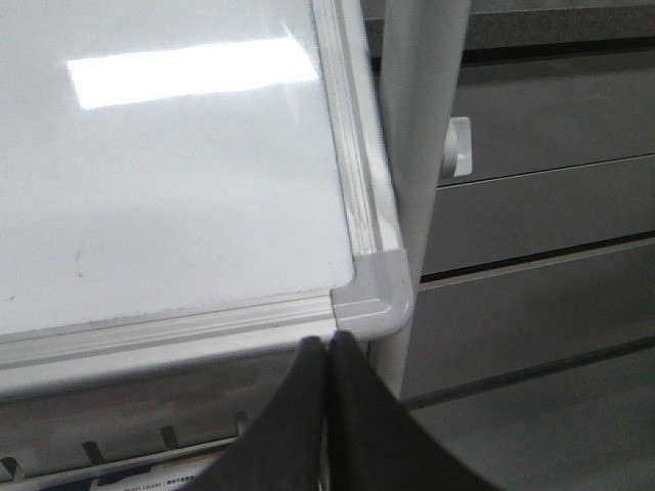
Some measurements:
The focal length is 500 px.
I want the one farther from the camera, the surface at 346,449 or the surface at 248,335.
surface at 248,335
Need depth of the surface at 99,149 from the camera. Report lengths in millimeters. Just the number.
186
How do the surface at 59,378 and the surface at 250,109 compare, which is closer to the camera?
surface at 59,378
